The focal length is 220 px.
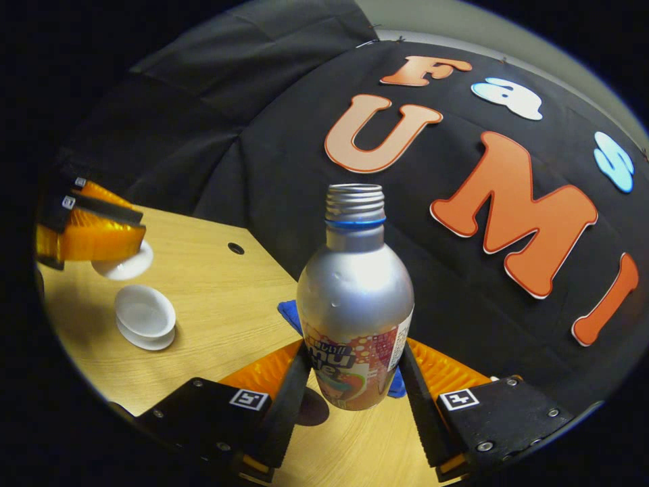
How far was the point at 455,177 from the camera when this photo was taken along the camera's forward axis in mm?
320

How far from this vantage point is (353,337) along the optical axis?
84mm

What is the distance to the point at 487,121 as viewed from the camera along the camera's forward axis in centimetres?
29.6

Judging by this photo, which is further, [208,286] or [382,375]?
[208,286]

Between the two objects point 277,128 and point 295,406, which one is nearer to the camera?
point 295,406

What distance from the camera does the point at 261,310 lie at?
1.177ft

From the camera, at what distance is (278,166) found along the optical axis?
57.7 centimetres

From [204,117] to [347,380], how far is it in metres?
0.839

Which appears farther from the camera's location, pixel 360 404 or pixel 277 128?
pixel 277 128

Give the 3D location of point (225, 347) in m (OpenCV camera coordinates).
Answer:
(-0.141, 0.157, 0.241)

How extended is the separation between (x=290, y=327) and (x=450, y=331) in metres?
0.296

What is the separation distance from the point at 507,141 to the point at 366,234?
0.448 metres

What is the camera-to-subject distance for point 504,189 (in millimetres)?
269

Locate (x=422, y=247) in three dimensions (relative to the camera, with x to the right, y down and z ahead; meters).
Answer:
(0.173, 0.007, 0.356)

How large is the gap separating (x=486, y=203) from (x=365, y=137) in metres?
0.315

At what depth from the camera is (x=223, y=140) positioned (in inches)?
22.28

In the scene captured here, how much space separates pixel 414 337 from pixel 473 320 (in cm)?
12.3

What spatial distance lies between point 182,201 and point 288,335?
673 mm

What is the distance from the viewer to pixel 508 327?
0.827 ft

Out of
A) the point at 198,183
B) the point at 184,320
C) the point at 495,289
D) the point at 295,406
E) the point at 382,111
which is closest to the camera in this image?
the point at 295,406

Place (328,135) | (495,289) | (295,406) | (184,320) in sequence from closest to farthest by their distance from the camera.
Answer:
(295,406) → (184,320) → (495,289) → (328,135)

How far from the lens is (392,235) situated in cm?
38.9

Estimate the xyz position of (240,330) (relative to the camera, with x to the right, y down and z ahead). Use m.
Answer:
(-0.132, 0.146, 0.286)
